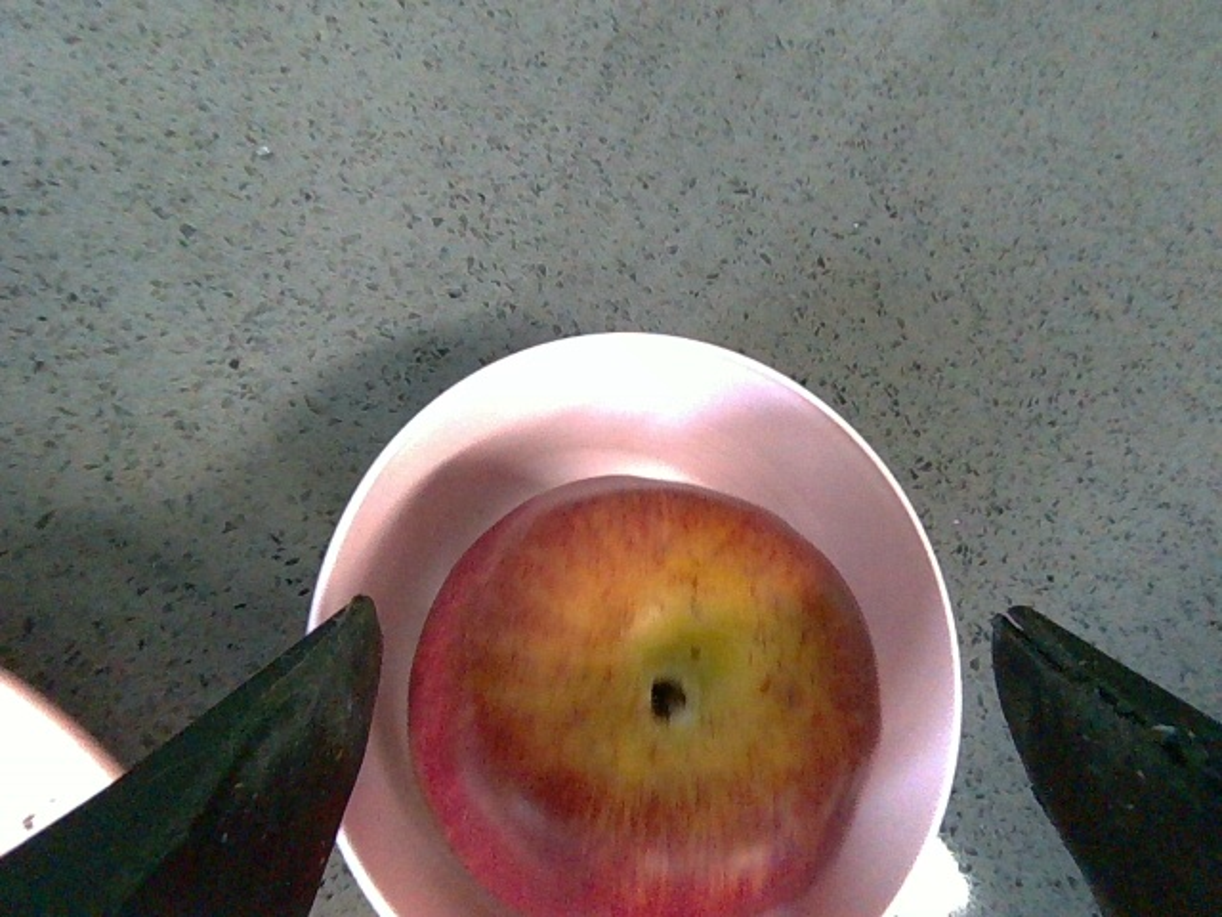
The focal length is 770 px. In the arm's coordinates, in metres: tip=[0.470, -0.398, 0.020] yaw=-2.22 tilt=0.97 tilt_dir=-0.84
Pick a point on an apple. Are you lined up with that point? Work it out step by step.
Apple: pixel (650, 747)
Spot straight below the gripper: (677, 630)
Error right in the picture: about -0.004 m
Error up in the picture: about -0.015 m
Picture right, in the arm's axes = (cos(yaw), sin(yaw)) = (cos(-2.22), sin(-2.22)) = (-0.605, -0.797)
Picture up, in the arm's axes = (-sin(yaw), cos(yaw)) = (0.797, -0.605)
Move = error right * picture right + error up * picture up = -0.004 * (-0.605, -0.797) + (-0.015) * (0.797, -0.605) = (-0.010, 0.012) m
Goal = tip + move = (0.470, -0.398) + (-0.010, 0.012) = (0.460, -0.386) m
Length of the move = sqrt((-0.010)^2 + 0.012^2) = 0.016 m
Lined up (within 0.02 m)? 0.016 < 0.02, so yes
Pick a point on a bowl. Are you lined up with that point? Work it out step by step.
Bowl: pixel (631, 373)
Spot straight below the gripper: (677, 630)
Error right in the picture: about 0.001 m
Error up in the picture: about 0.052 m
Picture right, in the arm's axes = (cos(yaw), sin(yaw)) = (cos(-2.22), sin(-2.22)) = (-0.605, -0.797)
Picture up, in the arm's axes = (-sin(yaw), cos(yaw)) = (0.797, -0.605)
Move = error right * picture right + error up * picture up = 0.001 * (-0.605, -0.797) + 0.052 * (0.797, -0.605) = (0.041, -0.032) m
Goal = tip + move = (0.470, -0.398) + (0.041, -0.032) = (0.511, -0.430) m
Length of the move = sqrt(0.041^2 + (-0.032)^2) = 0.052 m
Lined up (within 0.02 m)? 0.052 >= 0.02, so no
